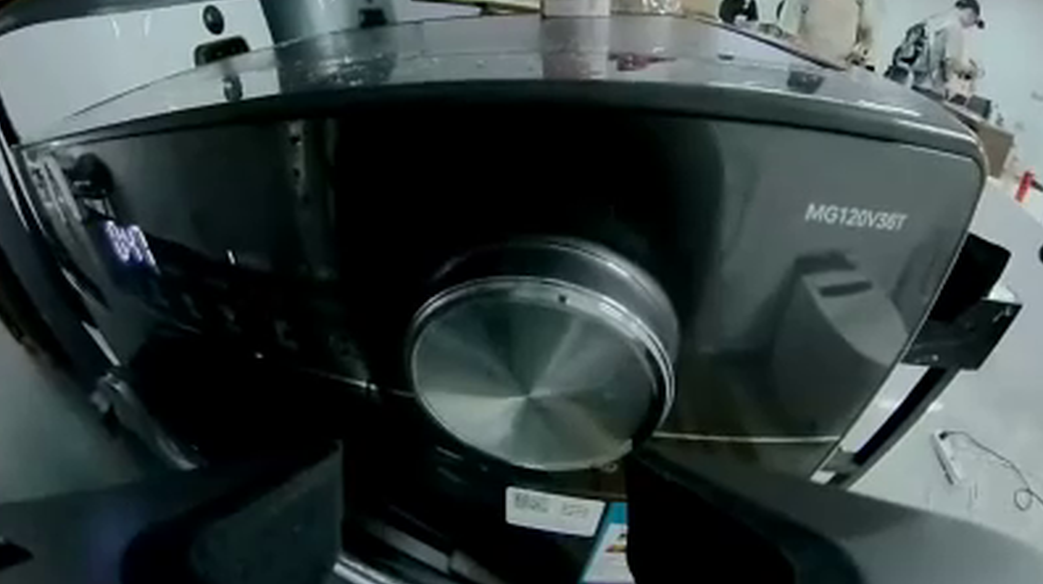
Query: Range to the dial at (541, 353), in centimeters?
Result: The dial at (541, 353) sits about 8.1 centimeters away.
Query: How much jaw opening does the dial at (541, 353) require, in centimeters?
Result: It measures about 5.7 centimeters.
